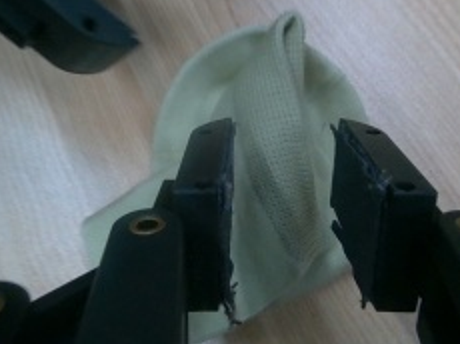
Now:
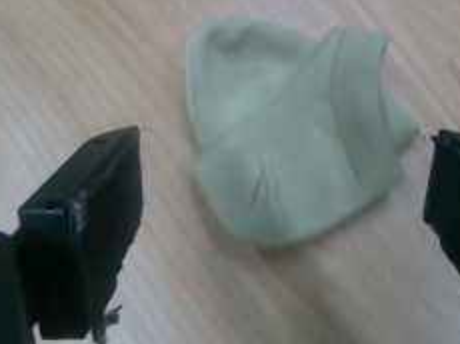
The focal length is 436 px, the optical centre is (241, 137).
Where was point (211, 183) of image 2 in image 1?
out of view
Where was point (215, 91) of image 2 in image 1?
out of view
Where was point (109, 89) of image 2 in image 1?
out of view
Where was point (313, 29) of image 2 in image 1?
out of view
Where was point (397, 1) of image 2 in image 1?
out of view
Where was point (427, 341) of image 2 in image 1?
out of view
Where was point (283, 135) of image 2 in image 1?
out of view
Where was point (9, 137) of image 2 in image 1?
out of view
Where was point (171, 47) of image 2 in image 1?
out of view
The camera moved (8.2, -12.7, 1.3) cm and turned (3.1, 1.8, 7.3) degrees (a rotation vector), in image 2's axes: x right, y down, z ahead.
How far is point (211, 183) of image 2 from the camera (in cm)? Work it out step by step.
In image 1: out of view, so can't triangulate
Estimated depth ≈ 16.1 cm
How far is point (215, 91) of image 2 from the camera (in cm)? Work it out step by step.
In image 1: out of view, so can't triangulate
Estimated depth ≈ 18.3 cm
